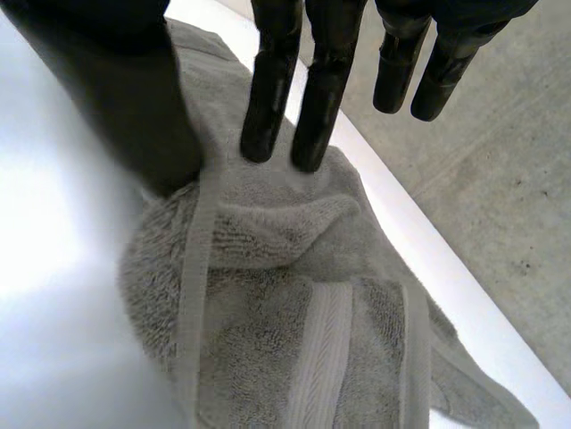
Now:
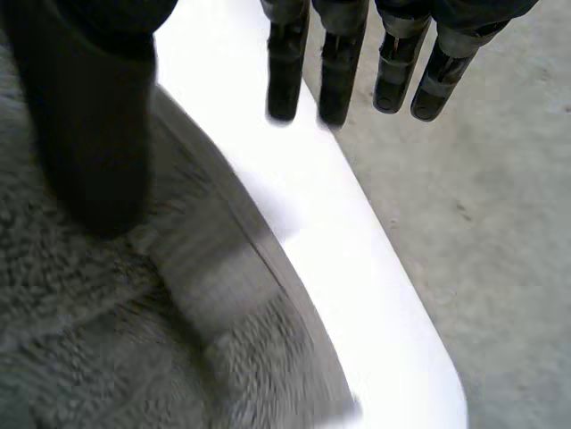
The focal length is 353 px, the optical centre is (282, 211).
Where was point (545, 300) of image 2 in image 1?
out of view
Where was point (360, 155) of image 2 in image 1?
[527, 321]
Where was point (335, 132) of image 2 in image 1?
[496, 299]
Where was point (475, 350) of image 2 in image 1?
out of view
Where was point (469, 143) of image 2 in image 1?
out of view
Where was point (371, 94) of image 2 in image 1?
[527, 265]
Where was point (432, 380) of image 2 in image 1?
out of view
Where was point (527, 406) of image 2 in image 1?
out of view
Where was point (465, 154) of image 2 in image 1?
out of view
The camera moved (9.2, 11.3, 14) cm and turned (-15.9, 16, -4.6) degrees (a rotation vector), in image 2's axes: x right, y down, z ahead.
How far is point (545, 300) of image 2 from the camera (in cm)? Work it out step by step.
In image 1: out of view, so can't triangulate
Estimated depth ≈ 45.0 cm
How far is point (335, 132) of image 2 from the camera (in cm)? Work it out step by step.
In image 1: (496, 299)
Lens distortion: small
With the camera's turn undone = (496, 299) rotated by (15.9, -16, 4.6) degrees = (371, 206)
Parallax in y = 206 − 132 = 74 px
Pixels from centre = 206 − 211 = -5 px
Depth = (focal length × move down − pixels from centre × move ahead) ÷ parallax = (353 × 11.3 − (-5) × 14) ÷ 74 = (3988.9 − (-70)) ÷ 74 = 4058.9 ÷ 74 = 54.9 cm
